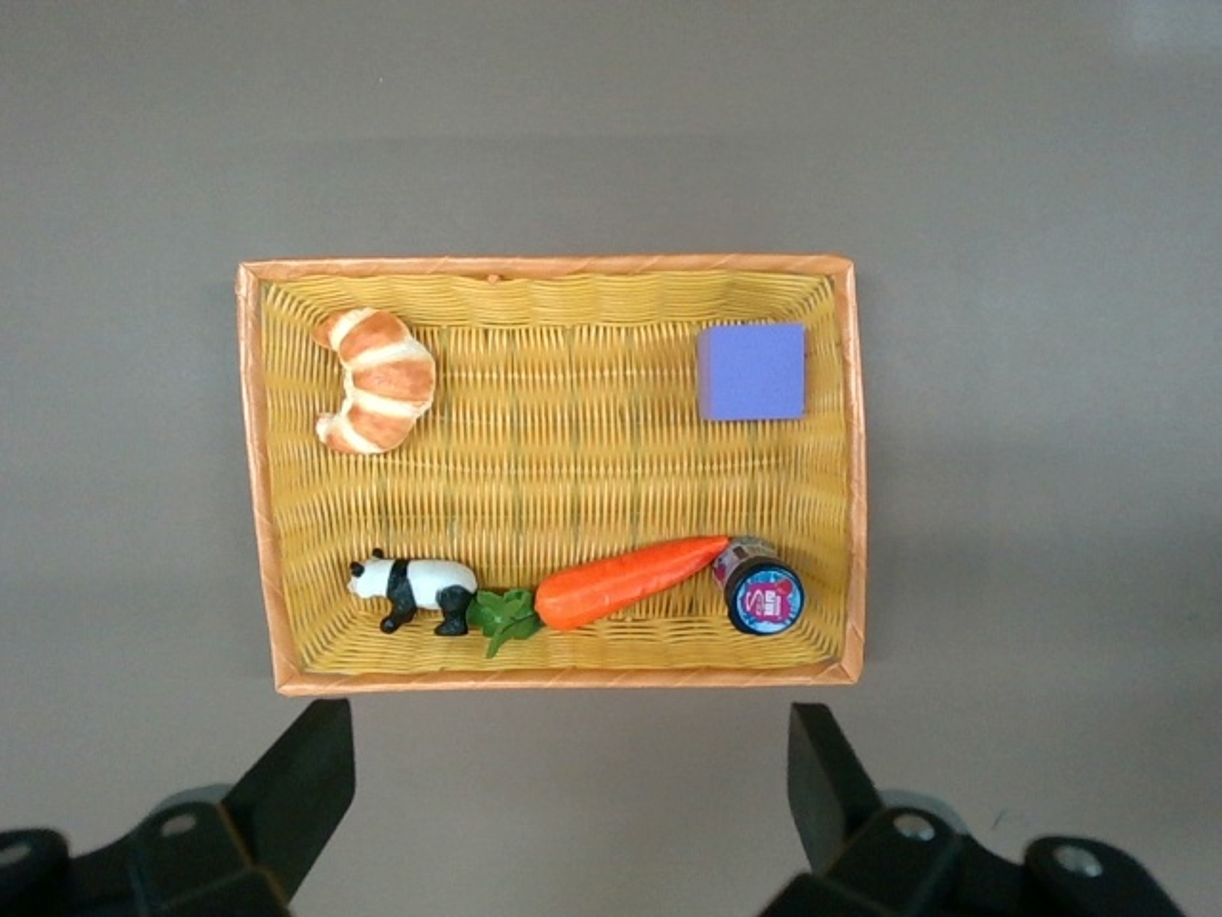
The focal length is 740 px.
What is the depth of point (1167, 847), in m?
0.581
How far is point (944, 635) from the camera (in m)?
0.562
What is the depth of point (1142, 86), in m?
0.531
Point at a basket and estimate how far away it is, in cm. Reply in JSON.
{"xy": [562, 449], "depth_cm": 53.9}
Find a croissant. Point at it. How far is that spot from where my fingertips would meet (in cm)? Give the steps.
Where the fingertips would meet: at (570, 746), depth ≈ 16.4 cm
Croissant: at (388, 363), depth ≈ 48.4 cm
Ahead = object depth − fingertip depth = 48.4 − 16.4 = 32.0 cm
Right of the fingertips ≈ -13.9 cm
Down from the fingertips ≈ -12.9 cm
Distance = √(ahead² + right² + down²) = √(32.0² + (-13.9)² + (-12.9)²) = 37.2 cm
